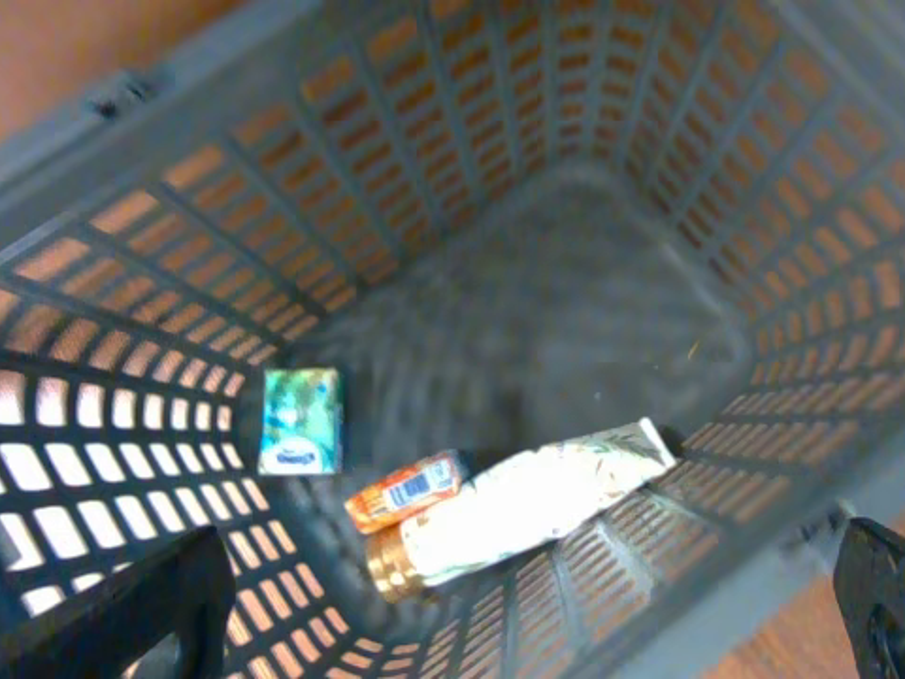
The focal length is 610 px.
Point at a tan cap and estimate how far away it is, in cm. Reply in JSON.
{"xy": [393, 572], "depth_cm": 38.5}
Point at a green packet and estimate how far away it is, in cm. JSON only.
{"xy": [304, 393], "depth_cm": 42.6}
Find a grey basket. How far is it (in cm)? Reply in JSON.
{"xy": [589, 214], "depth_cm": 47.9}
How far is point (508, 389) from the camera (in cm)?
44.9
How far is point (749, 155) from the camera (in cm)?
34.5
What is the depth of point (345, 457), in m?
0.439
